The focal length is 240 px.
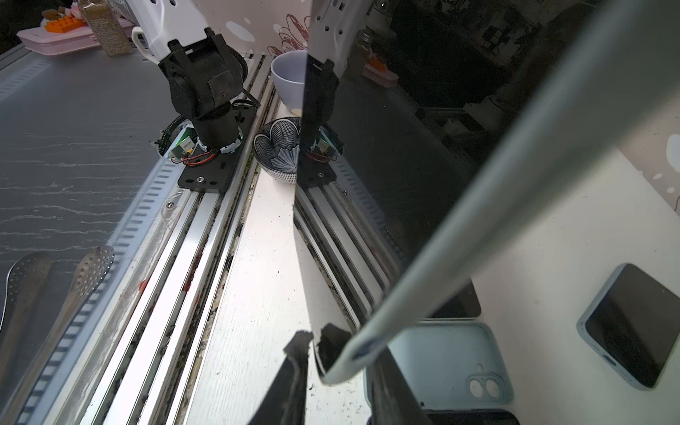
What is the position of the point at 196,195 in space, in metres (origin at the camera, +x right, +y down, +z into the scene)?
(-0.211, -0.018, 0.355)

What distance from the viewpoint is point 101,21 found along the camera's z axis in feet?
1.622

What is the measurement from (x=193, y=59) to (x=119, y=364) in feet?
1.061

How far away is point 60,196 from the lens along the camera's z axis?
0.334 m

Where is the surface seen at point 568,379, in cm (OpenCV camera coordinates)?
(24.7, 17.3, 25.7)

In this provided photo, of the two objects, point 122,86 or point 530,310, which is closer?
point 530,310

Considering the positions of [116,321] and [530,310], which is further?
[530,310]

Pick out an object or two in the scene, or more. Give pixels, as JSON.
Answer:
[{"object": "phone", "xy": [405, 165]}]

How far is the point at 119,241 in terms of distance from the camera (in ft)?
1.010

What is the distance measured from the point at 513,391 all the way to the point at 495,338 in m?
0.047

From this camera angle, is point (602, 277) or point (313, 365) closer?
point (313, 365)

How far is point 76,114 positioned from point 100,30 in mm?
210

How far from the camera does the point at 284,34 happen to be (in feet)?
1.861

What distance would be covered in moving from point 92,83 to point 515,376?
2.713 ft

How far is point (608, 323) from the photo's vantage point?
0.928 feet

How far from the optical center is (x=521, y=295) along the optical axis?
0.304 metres

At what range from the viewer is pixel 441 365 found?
253 mm

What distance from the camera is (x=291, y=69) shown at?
0.454m
